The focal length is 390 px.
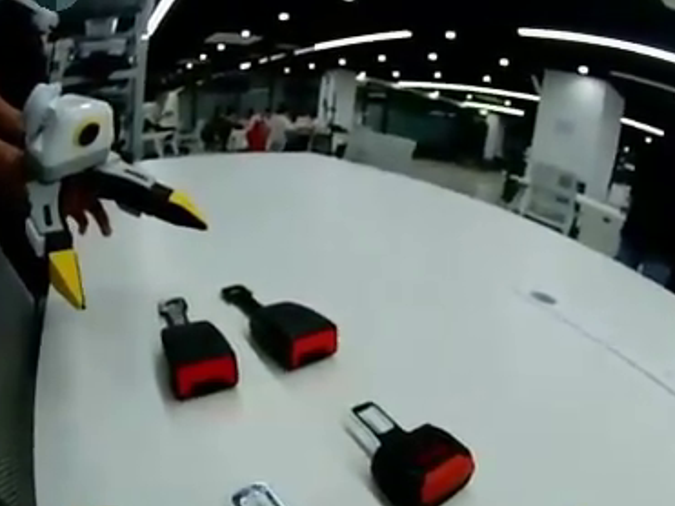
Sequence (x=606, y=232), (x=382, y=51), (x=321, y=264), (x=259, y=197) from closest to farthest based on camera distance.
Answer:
(x=321, y=264), (x=259, y=197), (x=606, y=232), (x=382, y=51)

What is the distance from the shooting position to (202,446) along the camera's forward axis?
0.21 metres

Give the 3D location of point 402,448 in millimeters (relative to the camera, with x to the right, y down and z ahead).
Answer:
(38, 110, 197)

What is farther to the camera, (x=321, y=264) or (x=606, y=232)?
(x=606, y=232)

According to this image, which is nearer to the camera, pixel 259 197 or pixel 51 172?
pixel 51 172

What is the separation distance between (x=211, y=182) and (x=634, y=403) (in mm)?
1015

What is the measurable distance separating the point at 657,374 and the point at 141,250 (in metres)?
0.74

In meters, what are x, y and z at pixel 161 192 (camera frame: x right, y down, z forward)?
(-0.160, -0.062, 0.328)

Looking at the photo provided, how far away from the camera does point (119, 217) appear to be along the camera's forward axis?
2.203 ft

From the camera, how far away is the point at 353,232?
67.8 centimetres

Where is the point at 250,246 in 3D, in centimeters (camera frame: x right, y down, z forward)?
(-12.7, -1.1, 55.8)

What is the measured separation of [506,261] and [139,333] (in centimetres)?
59.6

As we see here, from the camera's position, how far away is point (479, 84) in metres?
6.03

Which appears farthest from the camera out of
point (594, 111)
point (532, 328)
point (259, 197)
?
point (594, 111)

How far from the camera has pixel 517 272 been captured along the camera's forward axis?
60.8 cm

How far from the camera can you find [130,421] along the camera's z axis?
0.22 meters

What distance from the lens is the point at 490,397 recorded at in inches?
11.44

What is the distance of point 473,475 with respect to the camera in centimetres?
21.2

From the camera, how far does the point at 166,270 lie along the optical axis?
1.509ft

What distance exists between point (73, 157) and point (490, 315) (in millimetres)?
472

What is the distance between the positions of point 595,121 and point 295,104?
492.0cm

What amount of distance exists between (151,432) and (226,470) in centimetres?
6.2

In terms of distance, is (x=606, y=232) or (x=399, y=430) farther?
(x=606, y=232)
